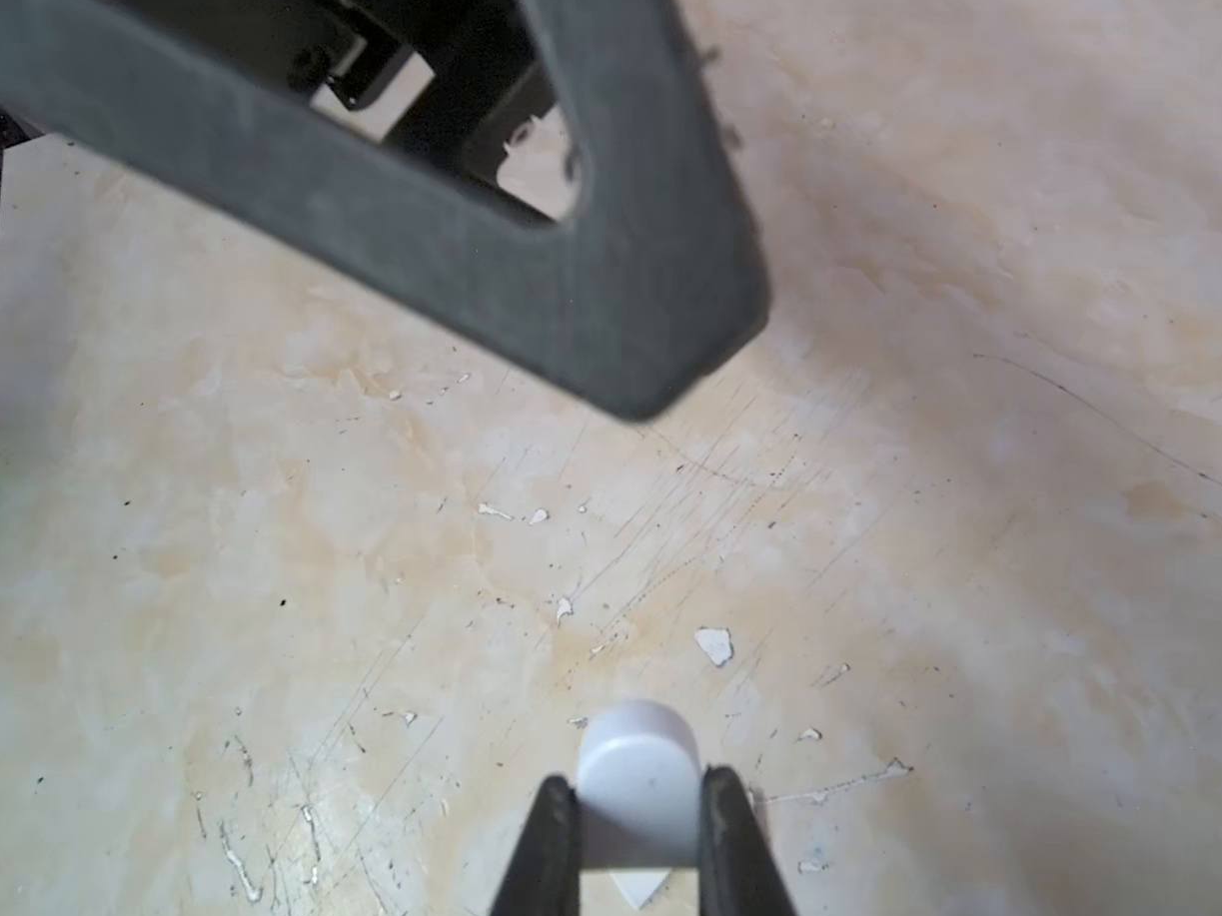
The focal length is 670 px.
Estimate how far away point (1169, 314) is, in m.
0.282
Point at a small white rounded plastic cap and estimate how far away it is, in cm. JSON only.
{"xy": [636, 781], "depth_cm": 8.8}
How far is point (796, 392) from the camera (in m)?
0.280
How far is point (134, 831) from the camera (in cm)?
22.1
